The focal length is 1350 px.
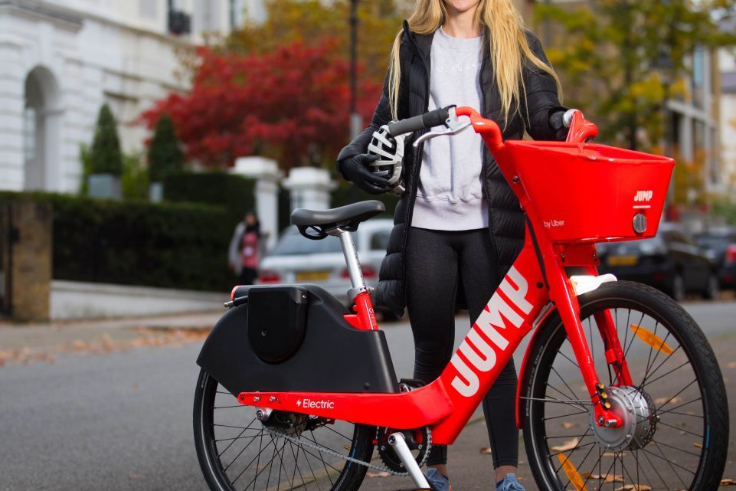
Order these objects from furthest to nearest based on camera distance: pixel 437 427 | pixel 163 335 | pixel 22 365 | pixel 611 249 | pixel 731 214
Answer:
pixel 731 214, pixel 611 249, pixel 163 335, pixel 22 365, pixel 437 427

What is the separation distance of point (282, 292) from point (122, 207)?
19.5m

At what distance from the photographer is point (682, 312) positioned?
405 centimetres

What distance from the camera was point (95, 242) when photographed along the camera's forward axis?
905 inches

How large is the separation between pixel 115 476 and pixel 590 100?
32.6 meters

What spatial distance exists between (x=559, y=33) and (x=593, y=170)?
4158cm

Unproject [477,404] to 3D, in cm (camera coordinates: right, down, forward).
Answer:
(37, 54, 454)

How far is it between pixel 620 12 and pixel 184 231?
1527 cm

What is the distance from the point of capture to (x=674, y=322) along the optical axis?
13.1ft

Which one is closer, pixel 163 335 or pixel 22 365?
pixel 22 365

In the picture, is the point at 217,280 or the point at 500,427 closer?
the point at 500,427

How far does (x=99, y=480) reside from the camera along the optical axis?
21.7 feet

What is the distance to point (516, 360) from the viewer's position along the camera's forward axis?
9.77 meters

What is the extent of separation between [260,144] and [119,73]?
4.20 meters

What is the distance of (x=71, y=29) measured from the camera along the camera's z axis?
1158 inches

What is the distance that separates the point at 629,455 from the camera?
4419 mm

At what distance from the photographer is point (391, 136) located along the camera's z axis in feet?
15.2

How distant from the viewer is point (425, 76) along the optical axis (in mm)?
4943

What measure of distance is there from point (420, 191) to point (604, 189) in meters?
1.00

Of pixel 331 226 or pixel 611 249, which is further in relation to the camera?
pixel 611 249

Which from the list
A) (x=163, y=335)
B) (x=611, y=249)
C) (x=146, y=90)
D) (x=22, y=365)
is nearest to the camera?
(x=22, y=365)

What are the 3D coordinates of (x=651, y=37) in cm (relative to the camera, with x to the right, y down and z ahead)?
(734, -538, 3508)

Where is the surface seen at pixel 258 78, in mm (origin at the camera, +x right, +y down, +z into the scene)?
(-2476, -3774, 30405)
